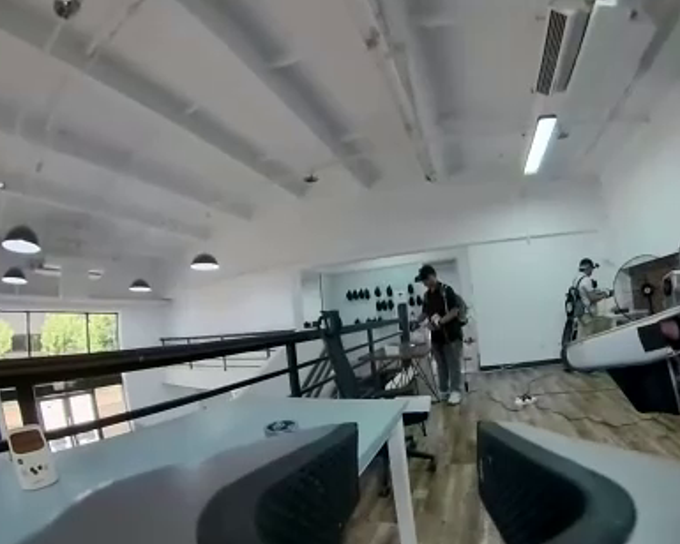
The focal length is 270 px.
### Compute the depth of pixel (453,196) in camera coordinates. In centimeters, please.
453.7cm

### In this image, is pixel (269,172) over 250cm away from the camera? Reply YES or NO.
YES

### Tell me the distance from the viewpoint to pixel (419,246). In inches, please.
186.5in

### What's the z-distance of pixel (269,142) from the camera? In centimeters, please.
413.2cm

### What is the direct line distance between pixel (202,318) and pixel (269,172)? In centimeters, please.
410.7cm

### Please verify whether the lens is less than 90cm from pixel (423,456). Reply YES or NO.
NO

